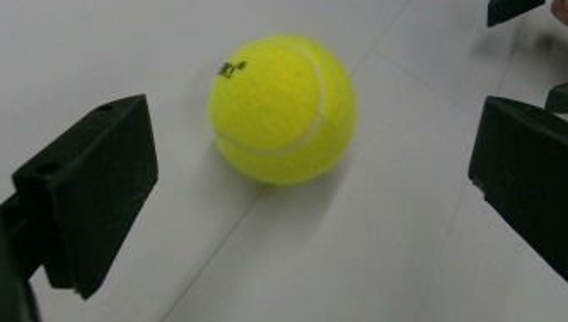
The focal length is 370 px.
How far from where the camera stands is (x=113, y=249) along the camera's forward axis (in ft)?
0.263

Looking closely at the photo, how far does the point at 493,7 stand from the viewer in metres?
0.256

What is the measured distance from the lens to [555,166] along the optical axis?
2.85 inches

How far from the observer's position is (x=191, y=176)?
0.595 ft

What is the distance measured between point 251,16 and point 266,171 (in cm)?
13.6

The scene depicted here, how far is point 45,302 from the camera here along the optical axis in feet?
0.471

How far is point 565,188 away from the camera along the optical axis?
7.0cm

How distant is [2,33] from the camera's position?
19.8 centimetres

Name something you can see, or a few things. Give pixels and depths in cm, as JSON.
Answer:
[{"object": "ball", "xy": [284, 109], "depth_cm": 13.8}]

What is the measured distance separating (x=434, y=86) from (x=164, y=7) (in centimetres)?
18.6

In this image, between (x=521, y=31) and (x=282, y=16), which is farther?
(x=521, y=31)

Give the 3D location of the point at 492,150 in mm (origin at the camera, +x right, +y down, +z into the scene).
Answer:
(51, -3, 89)

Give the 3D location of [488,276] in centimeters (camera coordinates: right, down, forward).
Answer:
(10.5, 6.0, 19.0)

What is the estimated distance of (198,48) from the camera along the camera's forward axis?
221 millimetres

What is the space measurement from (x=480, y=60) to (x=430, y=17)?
0.169 ft

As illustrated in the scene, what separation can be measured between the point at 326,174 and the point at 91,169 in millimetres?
140

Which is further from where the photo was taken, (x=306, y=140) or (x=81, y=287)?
(x=306, y=140)

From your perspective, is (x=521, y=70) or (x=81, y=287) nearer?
(x=81, y=287)
